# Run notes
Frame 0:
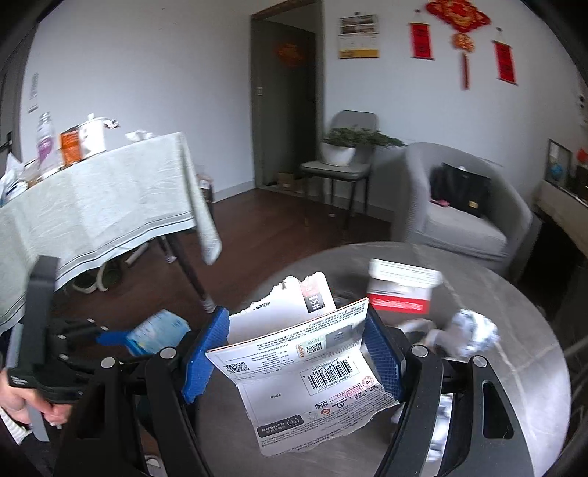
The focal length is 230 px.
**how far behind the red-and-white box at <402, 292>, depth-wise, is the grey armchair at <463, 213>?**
67.6 centimetres.

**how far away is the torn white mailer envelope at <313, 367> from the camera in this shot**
11.0 centimetres.

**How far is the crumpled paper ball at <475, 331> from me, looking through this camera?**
15.7 centimetres.

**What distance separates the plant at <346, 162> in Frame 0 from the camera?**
137.0 centimetres.

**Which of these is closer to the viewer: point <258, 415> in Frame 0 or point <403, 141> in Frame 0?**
Point <258, 415> in Frame 0.

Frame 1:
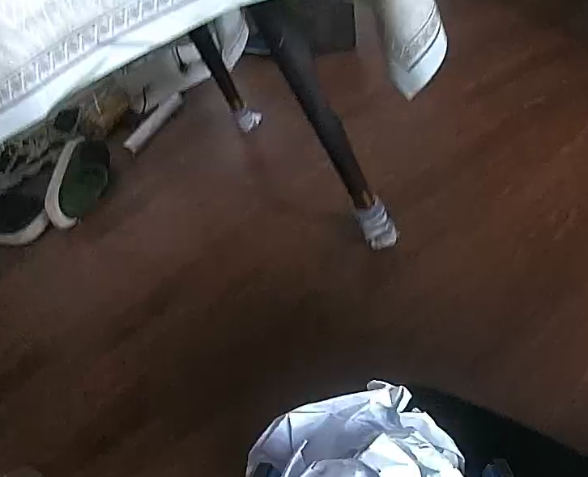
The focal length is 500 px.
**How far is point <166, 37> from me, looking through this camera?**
40.0 centimetres.

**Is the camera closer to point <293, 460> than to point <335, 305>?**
Yes.

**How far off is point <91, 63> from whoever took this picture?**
37.4 centimetres.

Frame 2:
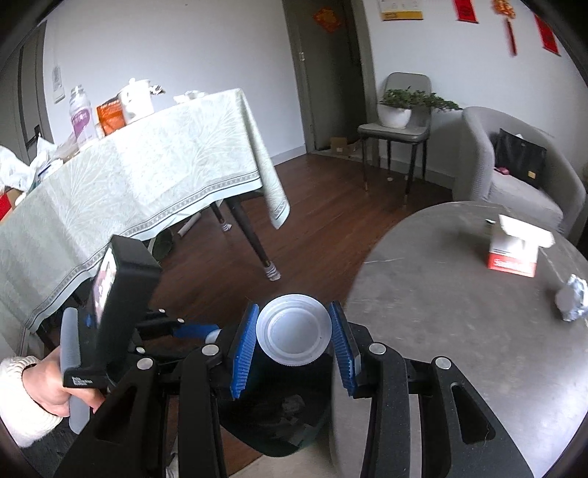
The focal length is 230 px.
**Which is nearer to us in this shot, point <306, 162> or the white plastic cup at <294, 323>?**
The white plastic cup at <294, 323>.

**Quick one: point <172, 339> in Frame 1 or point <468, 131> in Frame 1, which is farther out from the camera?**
Point <468, 131> in Frame 1.

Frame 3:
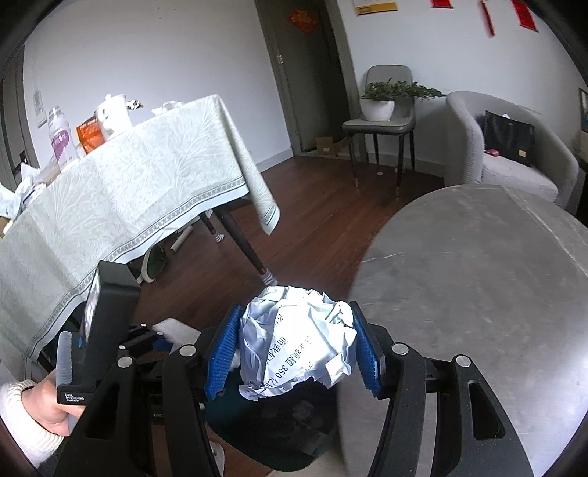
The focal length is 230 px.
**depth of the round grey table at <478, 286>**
13.9 centimetres.

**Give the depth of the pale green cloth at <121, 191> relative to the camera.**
38.2 centimetres.

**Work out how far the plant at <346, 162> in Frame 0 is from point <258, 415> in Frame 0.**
147.6 centimetres.

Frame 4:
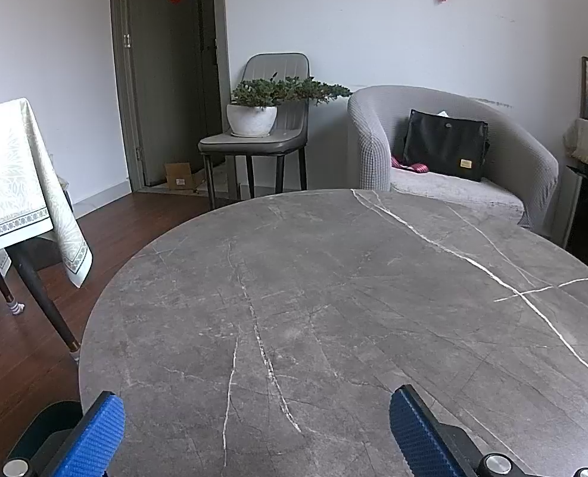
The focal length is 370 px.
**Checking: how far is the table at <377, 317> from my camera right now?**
23.7 centimetres.

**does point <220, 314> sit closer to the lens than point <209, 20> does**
Yes.

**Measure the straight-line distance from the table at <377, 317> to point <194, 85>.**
273.8 centimetres.

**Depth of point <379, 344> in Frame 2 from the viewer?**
7.9 centimetres.

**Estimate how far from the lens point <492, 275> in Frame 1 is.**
67.4 centimetres.

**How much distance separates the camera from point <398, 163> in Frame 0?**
139.5 centimetres.

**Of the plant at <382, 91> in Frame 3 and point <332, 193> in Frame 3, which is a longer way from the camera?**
Point <332, 193> in Frame 3.

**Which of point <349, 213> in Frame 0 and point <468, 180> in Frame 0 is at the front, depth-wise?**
Point <468, 180> in Frame 0.

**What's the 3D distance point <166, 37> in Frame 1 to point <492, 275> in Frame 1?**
53.1 centimetres.

